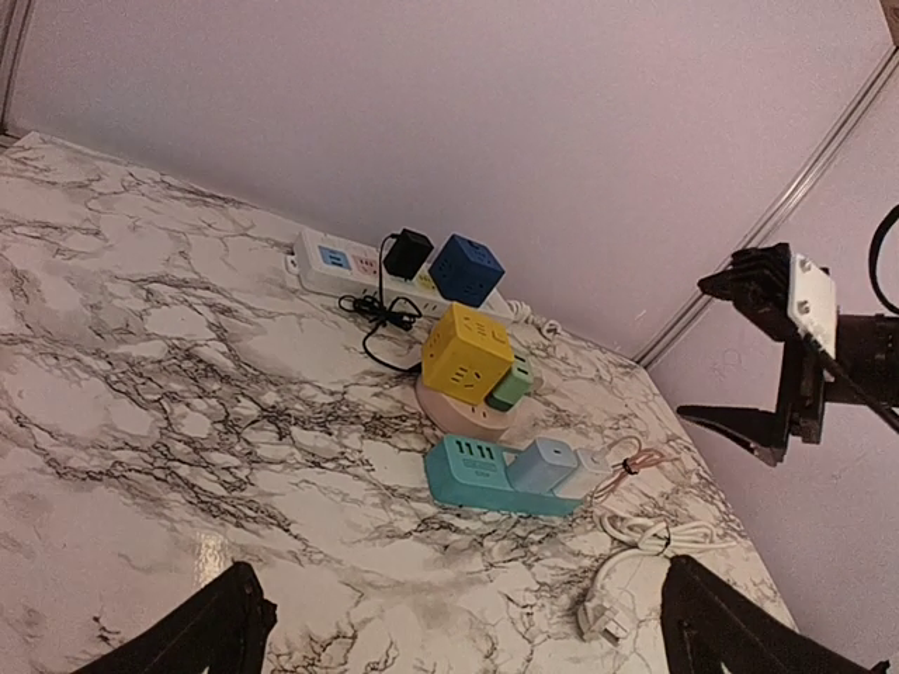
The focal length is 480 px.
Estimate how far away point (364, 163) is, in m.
0.563
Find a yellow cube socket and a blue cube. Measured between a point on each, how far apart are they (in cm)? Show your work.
Yellow cube socket: at (467, 351), depth ≈ 39.5 cm
Blue cube: at (467, 270), depth ≈ 54.1 cm
Gap in the image plane ≈ 9.2 cm
Depth gap = 54.1 − 39.5 = 14.6 cm
Distance = √(gap in the image plane² + depth gap²) = √(9.2² + 14.6²) = 17.3 cm
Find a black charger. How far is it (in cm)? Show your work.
Position in the image: (410, 249)
Opposite edges: (397, 276), (419, 233)
Apparent size = √((419 − 397)² + (276 − 233)²) = 48 px
Physical size ≈ 5.4 cm
Depth = focal length × physical size / apparent size = 480 × 5.4 / 48 = 54.0 cm
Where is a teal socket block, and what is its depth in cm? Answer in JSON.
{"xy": [464, 466], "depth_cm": 36.2}
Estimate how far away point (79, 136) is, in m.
0.411
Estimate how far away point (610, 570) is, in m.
0.411
